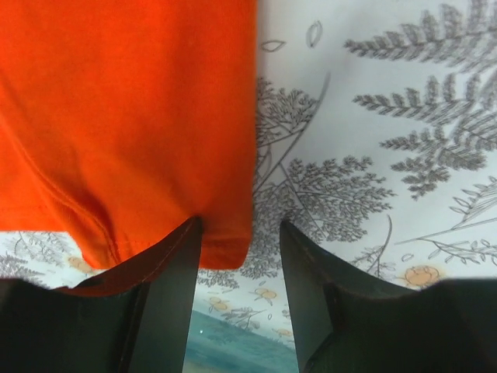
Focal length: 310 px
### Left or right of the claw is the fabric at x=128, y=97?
Left

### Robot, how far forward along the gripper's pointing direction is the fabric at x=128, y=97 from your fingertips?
0.9 cm

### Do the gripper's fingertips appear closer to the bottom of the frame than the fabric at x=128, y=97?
Yes

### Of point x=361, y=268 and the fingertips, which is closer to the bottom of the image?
Point x=361, y=268

